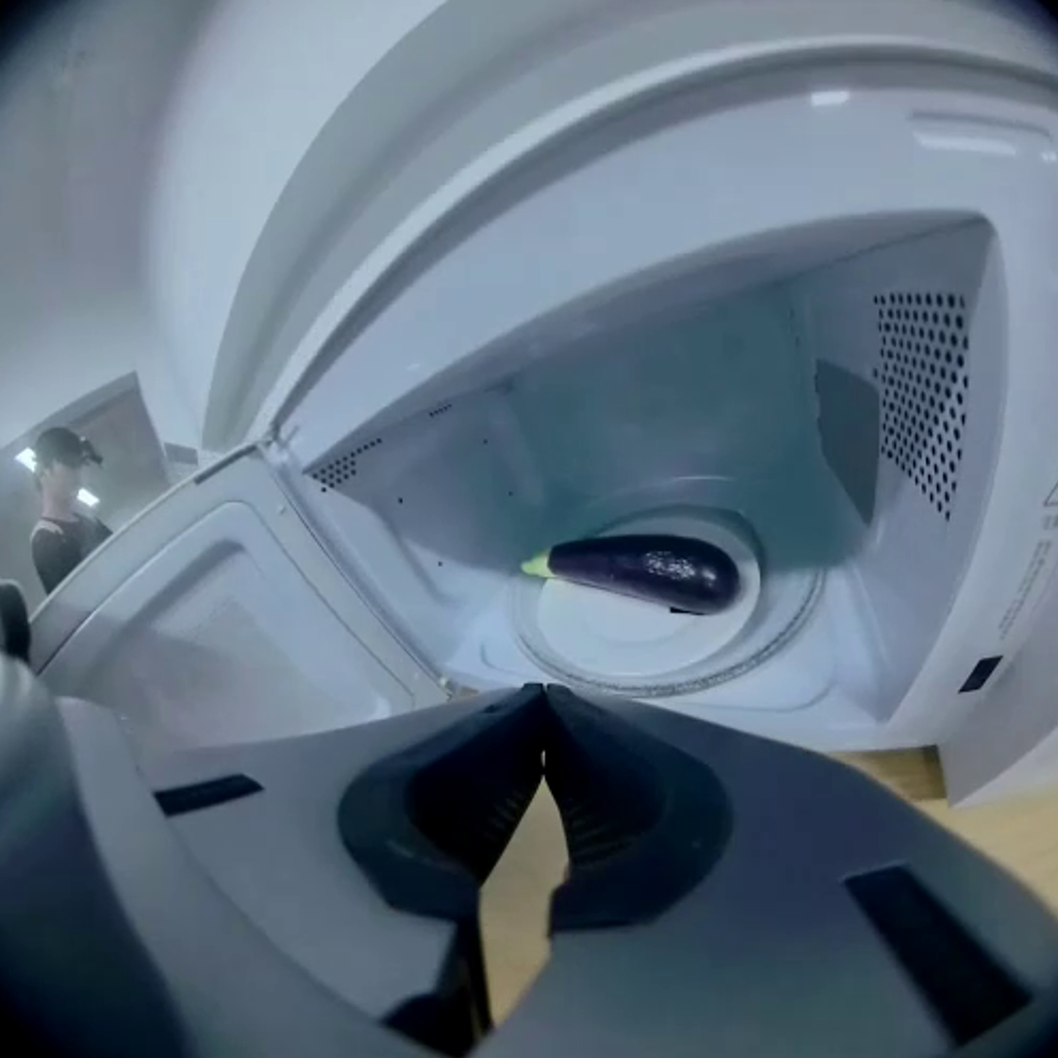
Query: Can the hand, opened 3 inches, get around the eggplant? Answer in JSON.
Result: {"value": true}
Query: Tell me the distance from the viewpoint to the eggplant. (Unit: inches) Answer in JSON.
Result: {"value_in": 7.8}
